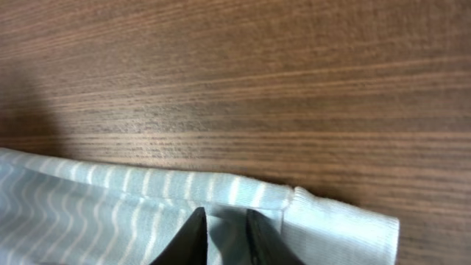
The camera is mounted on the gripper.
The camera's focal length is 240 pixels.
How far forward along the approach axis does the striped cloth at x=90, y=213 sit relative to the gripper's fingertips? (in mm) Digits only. 26
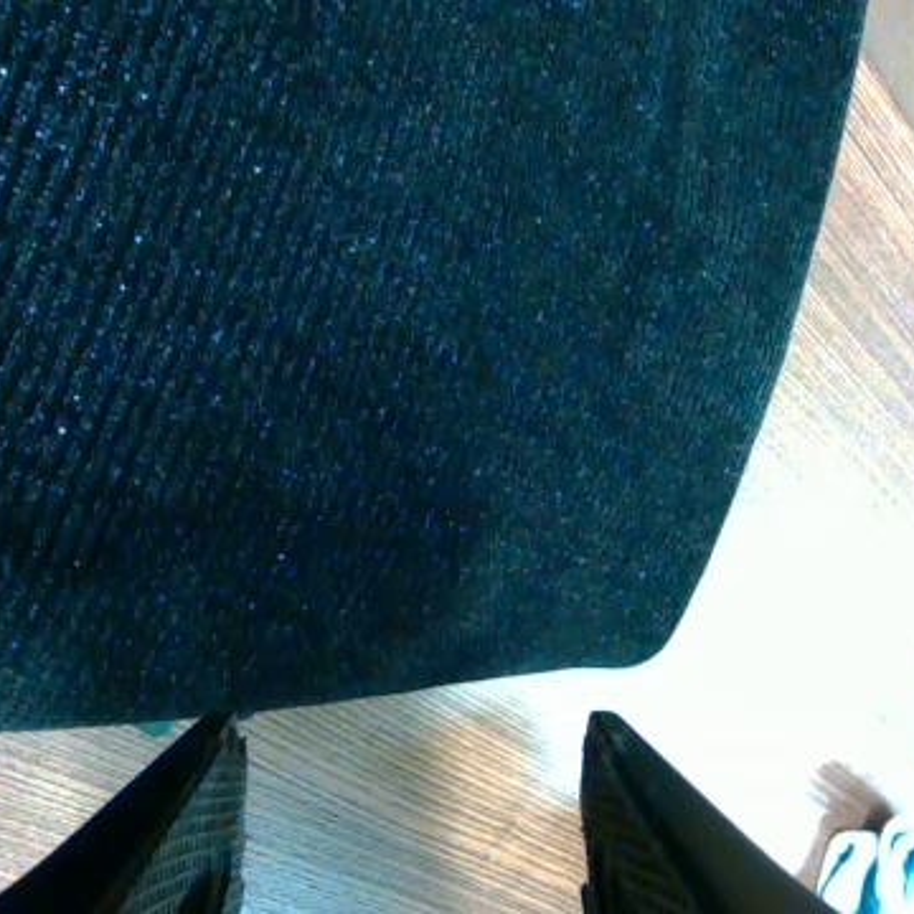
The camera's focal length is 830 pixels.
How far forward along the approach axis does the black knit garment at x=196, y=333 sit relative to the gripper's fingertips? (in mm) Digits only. 29
